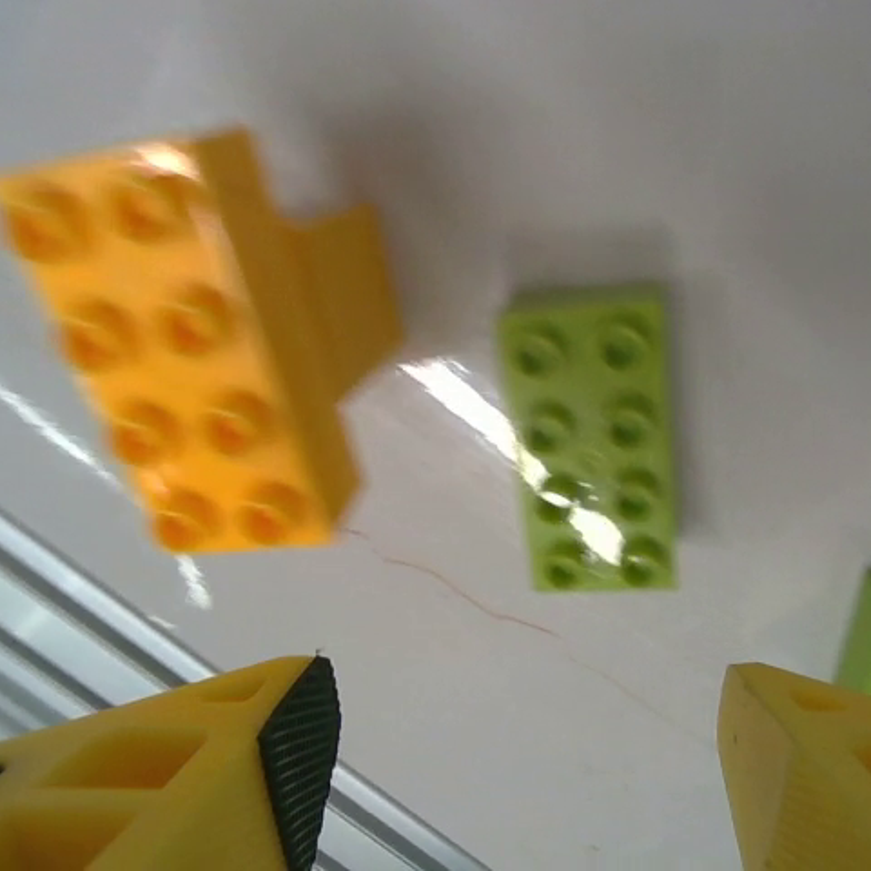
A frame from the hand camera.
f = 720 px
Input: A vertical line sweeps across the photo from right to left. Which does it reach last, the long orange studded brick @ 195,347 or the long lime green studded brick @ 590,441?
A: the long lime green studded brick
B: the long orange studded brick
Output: B: the long orange studded brick
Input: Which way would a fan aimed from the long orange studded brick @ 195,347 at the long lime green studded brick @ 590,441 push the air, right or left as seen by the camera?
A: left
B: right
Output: B: right
